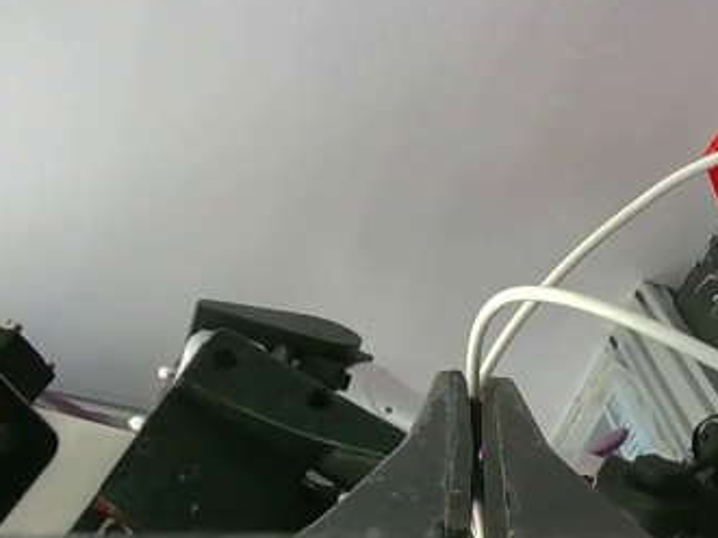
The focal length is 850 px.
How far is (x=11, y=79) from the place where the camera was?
739mm

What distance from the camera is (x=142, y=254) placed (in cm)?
82.2

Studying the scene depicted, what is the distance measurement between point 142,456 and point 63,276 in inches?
23.94

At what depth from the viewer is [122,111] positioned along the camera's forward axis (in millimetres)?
755

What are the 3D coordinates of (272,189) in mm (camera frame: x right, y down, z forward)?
(-76, -72, 794)

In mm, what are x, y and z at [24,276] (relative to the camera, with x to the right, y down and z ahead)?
(-302, 7, 830)

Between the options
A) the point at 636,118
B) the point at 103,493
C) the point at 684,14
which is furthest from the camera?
the point at 636,118

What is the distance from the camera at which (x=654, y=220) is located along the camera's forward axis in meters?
0.817

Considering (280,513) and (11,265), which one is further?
(11,265)

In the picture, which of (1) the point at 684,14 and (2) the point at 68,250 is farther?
(2) the point at 68,250

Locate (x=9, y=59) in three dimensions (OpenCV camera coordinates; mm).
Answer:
(-278, -169, 731)

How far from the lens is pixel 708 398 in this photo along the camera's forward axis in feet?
2.281

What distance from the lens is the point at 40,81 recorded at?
741mm

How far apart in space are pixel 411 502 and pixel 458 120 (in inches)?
27.50

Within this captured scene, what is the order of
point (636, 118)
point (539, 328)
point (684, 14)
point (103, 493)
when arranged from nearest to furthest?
point (103, 493)
point (684, 14)
point (636, 118)
point (539, 328)

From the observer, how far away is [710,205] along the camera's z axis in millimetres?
809

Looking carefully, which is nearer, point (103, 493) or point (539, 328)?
point (103, 493)

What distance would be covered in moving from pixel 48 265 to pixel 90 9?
241 mm

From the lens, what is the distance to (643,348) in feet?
2.679

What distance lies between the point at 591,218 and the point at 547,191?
5.5 cm

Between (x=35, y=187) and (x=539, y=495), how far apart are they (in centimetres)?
76.5

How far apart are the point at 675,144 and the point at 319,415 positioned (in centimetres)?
62.6

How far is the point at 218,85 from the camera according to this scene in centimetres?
74.5
